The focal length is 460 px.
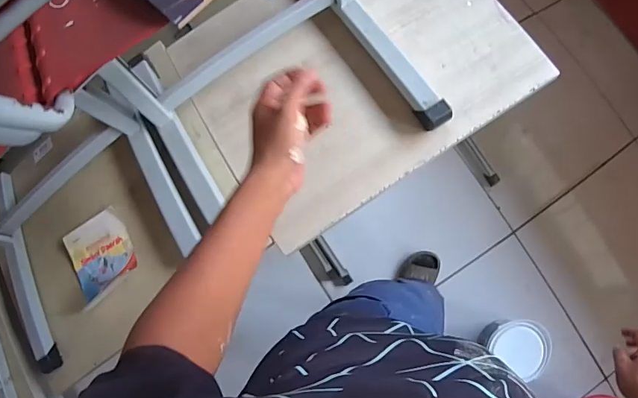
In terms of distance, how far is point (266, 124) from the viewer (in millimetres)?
444

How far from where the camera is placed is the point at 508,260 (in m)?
1.33

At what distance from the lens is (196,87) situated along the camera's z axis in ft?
2.61

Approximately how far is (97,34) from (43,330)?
636 millimetres

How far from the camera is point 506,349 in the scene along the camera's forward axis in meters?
1.09

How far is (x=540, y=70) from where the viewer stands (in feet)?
2.48

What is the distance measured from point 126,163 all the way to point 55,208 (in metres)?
0.20

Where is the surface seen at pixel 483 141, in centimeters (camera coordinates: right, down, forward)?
(100.3, -36.4, 268.0)

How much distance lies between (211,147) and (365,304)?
42.0 cm

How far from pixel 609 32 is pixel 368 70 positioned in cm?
119.5

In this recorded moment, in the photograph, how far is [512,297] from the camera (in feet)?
4.28

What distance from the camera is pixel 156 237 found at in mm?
812

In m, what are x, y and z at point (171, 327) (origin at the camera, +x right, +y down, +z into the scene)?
(-0.134, 0.113, 0.386)

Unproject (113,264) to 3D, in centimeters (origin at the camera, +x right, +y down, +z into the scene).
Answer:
(-40.2, 12.2, 82.0)

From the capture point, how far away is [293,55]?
31.73 inches

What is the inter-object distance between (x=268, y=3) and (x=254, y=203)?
594mm

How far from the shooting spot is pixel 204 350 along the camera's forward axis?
395mm

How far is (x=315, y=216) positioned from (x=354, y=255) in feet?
2.10
